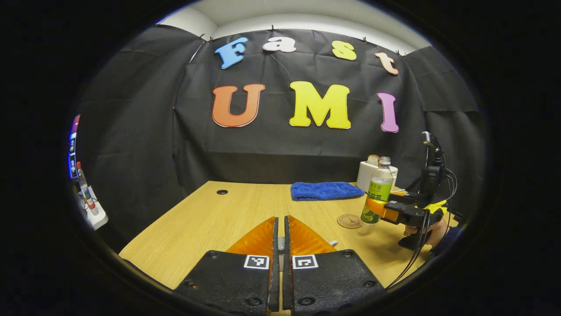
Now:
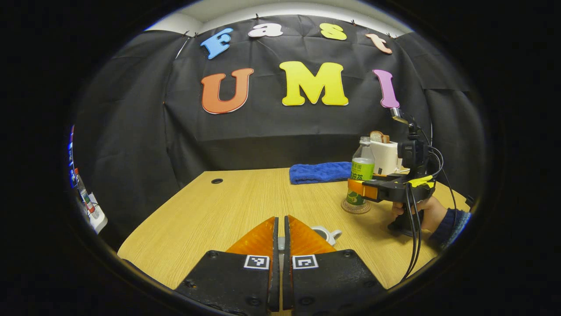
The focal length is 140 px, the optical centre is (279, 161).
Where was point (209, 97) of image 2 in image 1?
[220, 109]
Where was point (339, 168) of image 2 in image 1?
[337, 188]
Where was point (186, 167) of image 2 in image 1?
[191, 175]
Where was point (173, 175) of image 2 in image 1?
[177, 182]
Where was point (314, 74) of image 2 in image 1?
[322, 96]
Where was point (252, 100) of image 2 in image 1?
[261, 117]
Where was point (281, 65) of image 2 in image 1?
[292, 84]
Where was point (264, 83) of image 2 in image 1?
[273, 101]
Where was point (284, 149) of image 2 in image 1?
[287, 167]
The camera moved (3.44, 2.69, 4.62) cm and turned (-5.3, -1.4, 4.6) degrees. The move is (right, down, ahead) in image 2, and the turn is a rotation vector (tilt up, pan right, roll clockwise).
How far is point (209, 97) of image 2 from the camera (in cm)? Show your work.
Match in image 1: (220, 109)
Lens distortion: too large to triangulate
Depth ≈ 61.4 cm
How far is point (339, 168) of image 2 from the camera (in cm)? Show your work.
Match in image 1: (337, 188)
Lens distortion: too large to triangulate
Depth ≈ 54.4 cm
